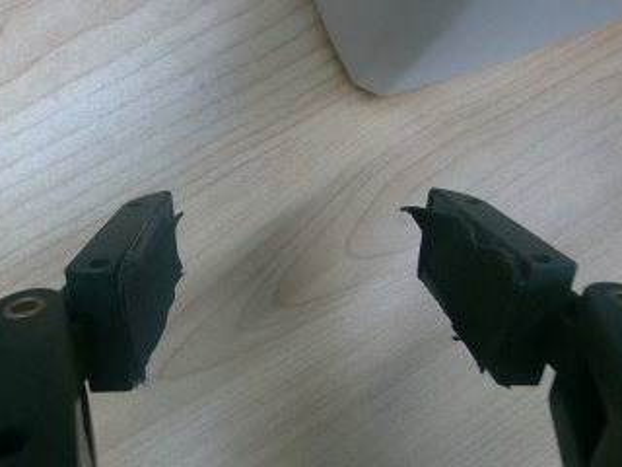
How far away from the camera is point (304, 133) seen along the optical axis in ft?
0.495

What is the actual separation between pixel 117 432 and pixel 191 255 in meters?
0.067

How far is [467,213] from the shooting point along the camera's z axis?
96 mm

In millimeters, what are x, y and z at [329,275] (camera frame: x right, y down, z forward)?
(6, 15, 152)

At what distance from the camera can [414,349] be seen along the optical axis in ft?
0.513

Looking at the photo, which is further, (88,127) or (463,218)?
(88,127)

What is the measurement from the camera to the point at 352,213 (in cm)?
15.3

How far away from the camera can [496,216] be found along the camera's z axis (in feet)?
0.312

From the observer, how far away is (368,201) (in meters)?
0.154

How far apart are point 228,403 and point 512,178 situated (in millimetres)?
132

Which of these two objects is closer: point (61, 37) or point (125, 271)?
point (125, 271)

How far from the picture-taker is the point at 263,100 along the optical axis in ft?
0.488

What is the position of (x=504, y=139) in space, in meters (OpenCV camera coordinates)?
(0.071, -0.035, 0.162)

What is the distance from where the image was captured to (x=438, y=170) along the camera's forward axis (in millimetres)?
158

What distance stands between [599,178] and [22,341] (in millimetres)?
189

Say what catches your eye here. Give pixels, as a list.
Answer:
- white box [444,37]

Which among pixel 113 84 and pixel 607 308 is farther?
pixel 113 84

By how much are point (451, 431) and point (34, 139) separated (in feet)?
0.594
